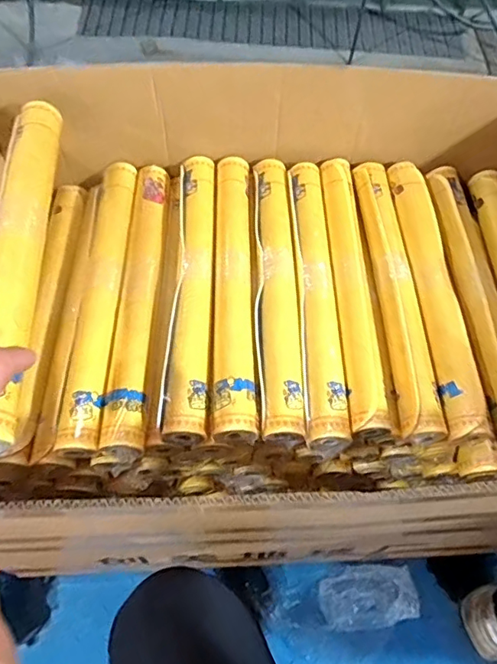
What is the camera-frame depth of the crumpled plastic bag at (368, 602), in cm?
92.8
